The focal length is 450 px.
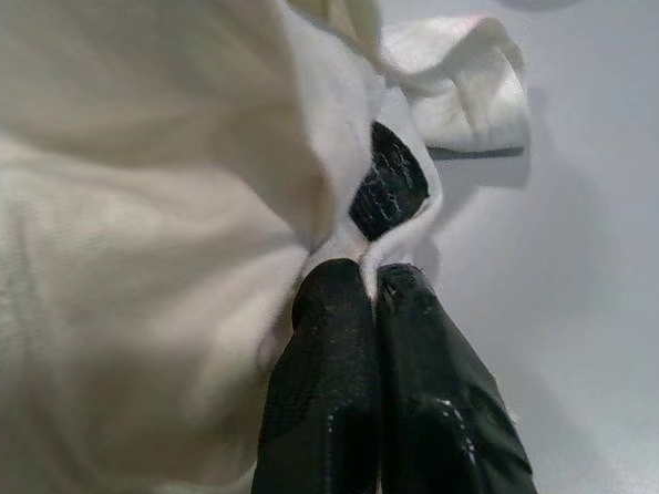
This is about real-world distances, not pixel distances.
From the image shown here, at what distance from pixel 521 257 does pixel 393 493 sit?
8.4 cm

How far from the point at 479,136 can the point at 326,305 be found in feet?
0.31

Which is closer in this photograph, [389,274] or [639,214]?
[389,274]

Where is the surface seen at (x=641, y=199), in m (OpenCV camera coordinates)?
(0.093, -0.014, 0.131)

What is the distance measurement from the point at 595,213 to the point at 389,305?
0.09 m

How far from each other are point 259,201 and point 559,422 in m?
0.09

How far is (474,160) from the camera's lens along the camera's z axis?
0.14 meters

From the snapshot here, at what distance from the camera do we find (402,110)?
13.1 cm

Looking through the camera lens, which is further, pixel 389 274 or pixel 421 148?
pixel 421 148

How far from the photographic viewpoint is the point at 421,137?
0.13m

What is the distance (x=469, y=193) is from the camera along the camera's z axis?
5.39 inches

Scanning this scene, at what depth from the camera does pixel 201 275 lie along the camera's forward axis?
89 mm

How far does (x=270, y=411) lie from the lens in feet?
0.21

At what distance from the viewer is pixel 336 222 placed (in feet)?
0.32

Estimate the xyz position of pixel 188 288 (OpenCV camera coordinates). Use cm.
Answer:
(-2.7, 0.8, 8.7)

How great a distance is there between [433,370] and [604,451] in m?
0.07

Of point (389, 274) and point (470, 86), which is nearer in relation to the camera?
point (389, 274)

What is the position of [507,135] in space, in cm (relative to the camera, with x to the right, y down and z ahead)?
(5.6, -3.5, 14.1)

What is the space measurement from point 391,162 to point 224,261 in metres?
0.05

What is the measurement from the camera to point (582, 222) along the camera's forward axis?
0.13 meters

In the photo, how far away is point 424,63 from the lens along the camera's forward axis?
0.13 metres
